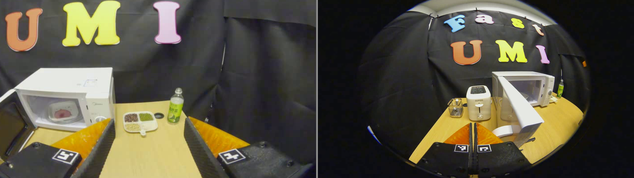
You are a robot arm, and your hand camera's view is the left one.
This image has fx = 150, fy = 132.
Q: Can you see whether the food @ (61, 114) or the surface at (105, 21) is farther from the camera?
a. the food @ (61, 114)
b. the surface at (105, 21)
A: b.
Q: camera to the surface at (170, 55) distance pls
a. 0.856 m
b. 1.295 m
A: a.
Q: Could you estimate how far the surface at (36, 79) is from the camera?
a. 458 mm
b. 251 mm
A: a.
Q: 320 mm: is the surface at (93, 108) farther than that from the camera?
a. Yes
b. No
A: a.
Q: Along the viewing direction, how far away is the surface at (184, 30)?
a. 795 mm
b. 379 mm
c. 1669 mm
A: a.
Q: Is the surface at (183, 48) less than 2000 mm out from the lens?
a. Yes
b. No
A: a.
